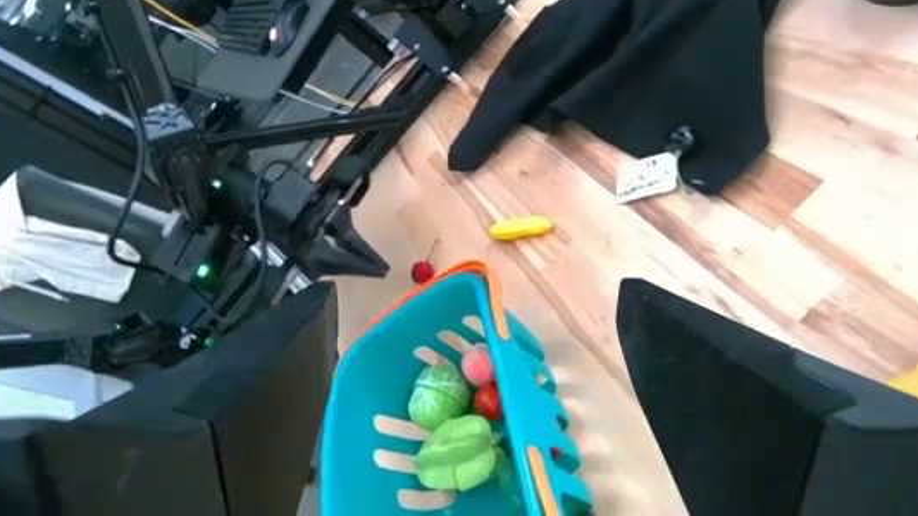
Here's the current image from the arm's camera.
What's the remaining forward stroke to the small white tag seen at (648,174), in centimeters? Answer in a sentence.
The fingertips would draw even with the small white tag seen at (648,174) after a forward move of 32.3 centimeters.
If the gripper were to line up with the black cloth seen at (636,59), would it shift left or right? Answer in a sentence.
With respect to the fingers, the black cloth seen at (636,59) is located on the right.
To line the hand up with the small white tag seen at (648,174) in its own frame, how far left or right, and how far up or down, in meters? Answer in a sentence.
The sideways and vertical offset from the gripper's axis to the small white tag seen at (648,174) is 0.160 meters right and 0.074 meters down.
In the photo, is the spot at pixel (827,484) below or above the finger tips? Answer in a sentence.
The spot at pixel (827,484) appears below the finger tips in the photo.
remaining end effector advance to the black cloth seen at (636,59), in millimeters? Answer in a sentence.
The black cloth seen at (636,59) lies ahead of the gripper tips, along the gripper axis, by 386 millimeters.
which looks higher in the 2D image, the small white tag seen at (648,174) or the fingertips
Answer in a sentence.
In the 2D image, the small white tag seen at (648,174) appears higher than the fingertips.
